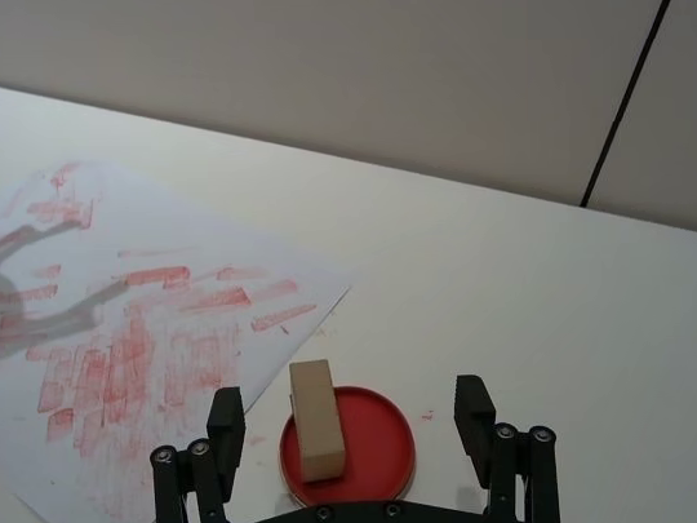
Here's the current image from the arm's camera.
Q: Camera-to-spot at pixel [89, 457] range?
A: 242 mm.
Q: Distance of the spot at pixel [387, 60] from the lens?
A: 380 mm.
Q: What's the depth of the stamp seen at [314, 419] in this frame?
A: 211 mm.
